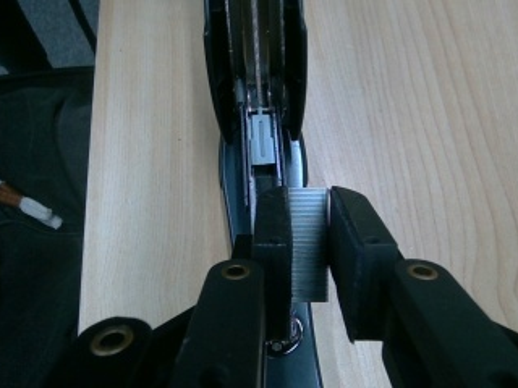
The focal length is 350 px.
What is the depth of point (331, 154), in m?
0.229
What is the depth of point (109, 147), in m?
0.228
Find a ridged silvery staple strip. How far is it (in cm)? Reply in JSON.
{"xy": [306, 198], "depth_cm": 10.9}
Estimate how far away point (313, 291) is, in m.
0.106
